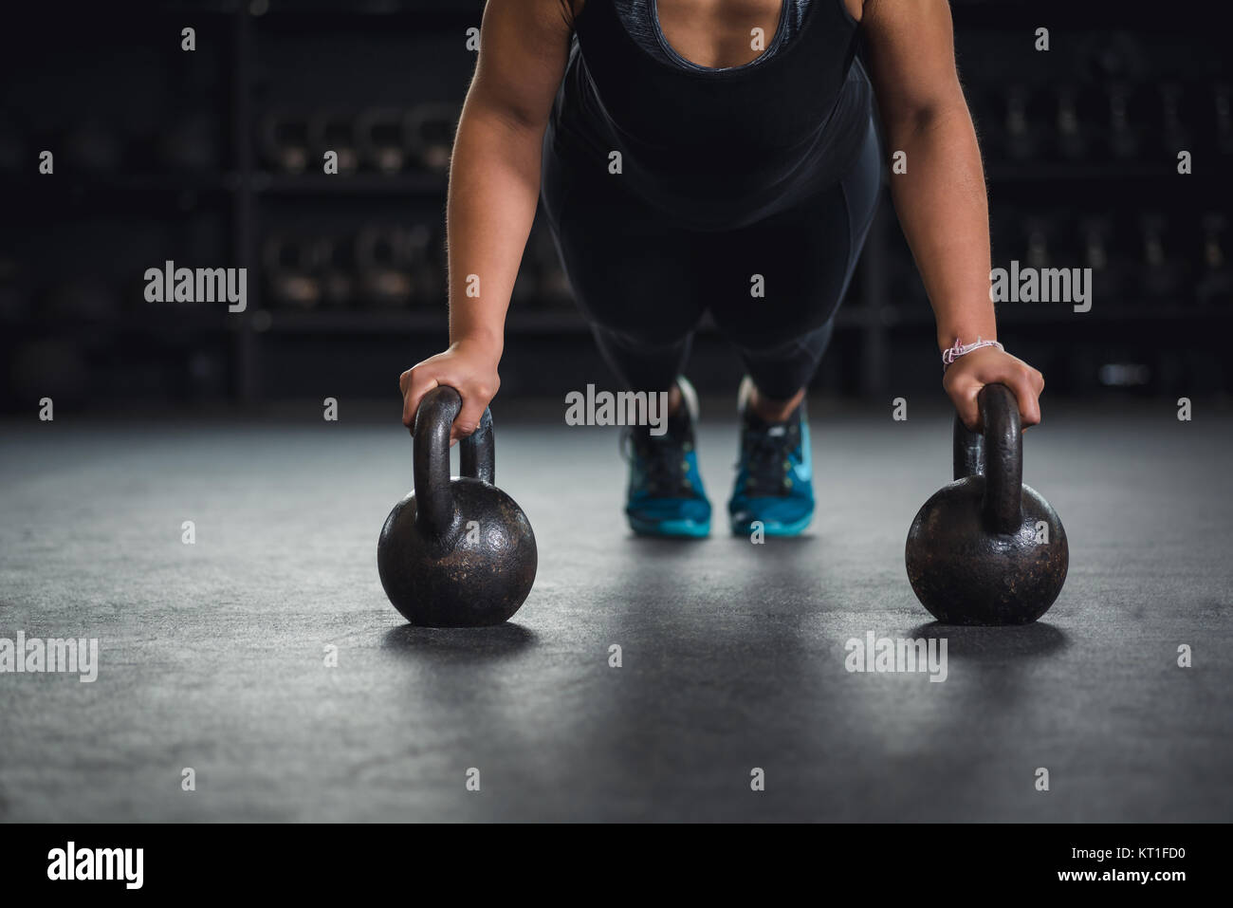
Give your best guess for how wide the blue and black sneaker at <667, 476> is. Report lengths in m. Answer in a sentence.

It's about 0.11 m across.

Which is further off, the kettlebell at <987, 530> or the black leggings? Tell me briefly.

Probably the black leggings.

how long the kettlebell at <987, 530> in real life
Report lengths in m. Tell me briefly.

Estimated 0.26 m.

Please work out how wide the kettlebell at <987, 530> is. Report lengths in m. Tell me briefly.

Somewhere near 0.17 m.

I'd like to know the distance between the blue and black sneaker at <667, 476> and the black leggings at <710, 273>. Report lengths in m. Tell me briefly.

roughly 0.37 m

